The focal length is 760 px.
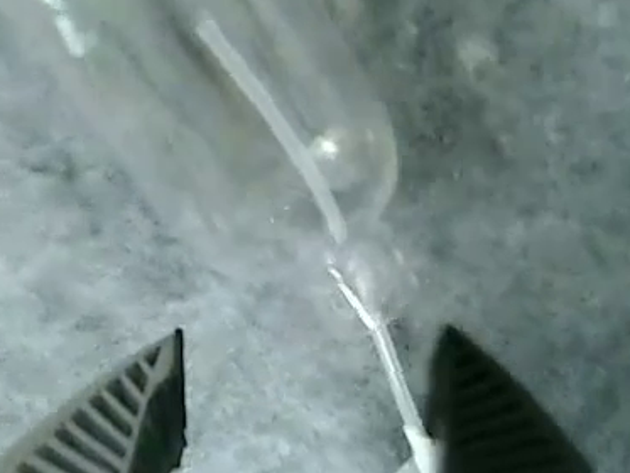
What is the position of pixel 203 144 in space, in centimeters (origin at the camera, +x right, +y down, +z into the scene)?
(-2.3, -1.9, 15.5)

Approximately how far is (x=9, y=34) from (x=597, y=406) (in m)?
0.146

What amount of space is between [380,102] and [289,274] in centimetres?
4.1

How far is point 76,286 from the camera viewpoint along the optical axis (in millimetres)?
166

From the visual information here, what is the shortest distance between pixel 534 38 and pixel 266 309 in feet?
0.251

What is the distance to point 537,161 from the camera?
0.507 feet

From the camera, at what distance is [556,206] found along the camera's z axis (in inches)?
6.19

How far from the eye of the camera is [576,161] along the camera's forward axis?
0.154 m

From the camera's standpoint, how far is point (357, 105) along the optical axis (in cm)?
15.2

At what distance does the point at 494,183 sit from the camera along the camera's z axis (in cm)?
15.6

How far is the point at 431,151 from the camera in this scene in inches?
6.08

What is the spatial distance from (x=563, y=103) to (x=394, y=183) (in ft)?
0.115

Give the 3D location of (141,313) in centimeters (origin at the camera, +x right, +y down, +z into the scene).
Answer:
(-3.9, 1.7, 16.8)

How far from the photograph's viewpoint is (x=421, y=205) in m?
0.158

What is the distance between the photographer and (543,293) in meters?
0.163

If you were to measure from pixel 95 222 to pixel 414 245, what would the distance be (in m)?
0.068

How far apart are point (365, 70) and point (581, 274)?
6.2 cm

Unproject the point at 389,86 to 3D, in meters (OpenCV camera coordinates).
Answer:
(0.014, -0.029, 0.151)
